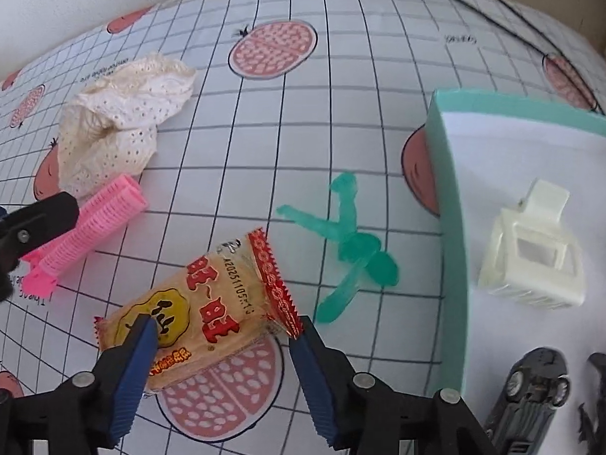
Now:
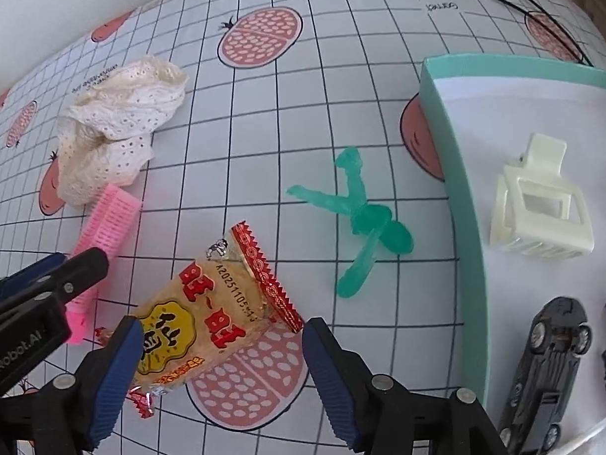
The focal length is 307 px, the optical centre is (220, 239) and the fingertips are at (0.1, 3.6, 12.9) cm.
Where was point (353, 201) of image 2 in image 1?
[342, 227]
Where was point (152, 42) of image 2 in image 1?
[166, 40]
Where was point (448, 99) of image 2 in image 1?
[453, 134]
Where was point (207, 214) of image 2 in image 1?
[196, 221]
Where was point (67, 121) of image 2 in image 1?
[73, 109]
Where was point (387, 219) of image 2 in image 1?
[375, 249]
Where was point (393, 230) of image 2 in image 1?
[380, 261]
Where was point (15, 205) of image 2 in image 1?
[10, 186]
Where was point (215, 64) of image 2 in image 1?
[224, 70]
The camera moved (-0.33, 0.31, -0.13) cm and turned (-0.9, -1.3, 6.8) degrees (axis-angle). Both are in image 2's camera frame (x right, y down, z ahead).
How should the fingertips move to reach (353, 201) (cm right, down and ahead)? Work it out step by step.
In image 1: (342, 227)
Lens distortion: small
Corrected for the turn = (342, 227) rotated by (0.9, 1.3, -6.8) degrees = (348, 207)
Parallax in y = 207 - 201 = 6 px, too small to triangulate
Depth: about 11.7 cm
Right of the camera: about 5.5 cm
Down from the camera: about -1.6 cm
Offset = (right, down, depth) - fingertips = (5.5, -1.6, 11.7) - (0.1, 3.6, 12.9) = (5.4, -5.2, -1.2) cm
Between the fingers? no
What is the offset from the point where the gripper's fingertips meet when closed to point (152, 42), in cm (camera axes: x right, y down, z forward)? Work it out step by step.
In image 1: (166, 40)
Lens distortion: too large to triangulate
Depth: about 22.7 cm
Right of the camera: about -6.0 cm
Down from the camera: about -17.6 cm
Offset = (right, down, depth) - fingertips = (-6.0, -17.6, 22.7) - (0.1, 3.6, 12.9) = (-6.1, -21.2, 9.8) cm
Between the fingers? no
